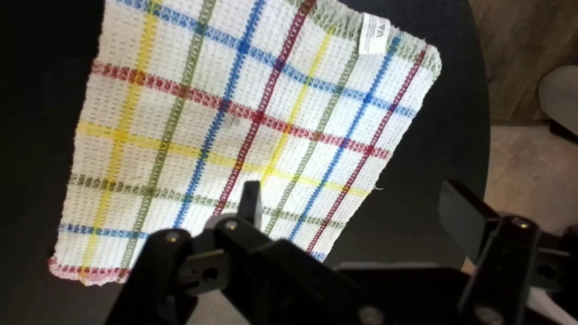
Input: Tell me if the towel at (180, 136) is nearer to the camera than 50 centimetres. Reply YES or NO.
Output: YES
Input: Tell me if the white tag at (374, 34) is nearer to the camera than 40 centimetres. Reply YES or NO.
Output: YES
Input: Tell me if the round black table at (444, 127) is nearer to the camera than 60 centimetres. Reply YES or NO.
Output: YES
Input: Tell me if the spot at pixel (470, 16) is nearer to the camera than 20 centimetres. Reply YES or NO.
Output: NO
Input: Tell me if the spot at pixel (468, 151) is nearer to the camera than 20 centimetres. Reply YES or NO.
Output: NO
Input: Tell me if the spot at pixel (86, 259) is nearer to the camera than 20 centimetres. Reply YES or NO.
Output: NO
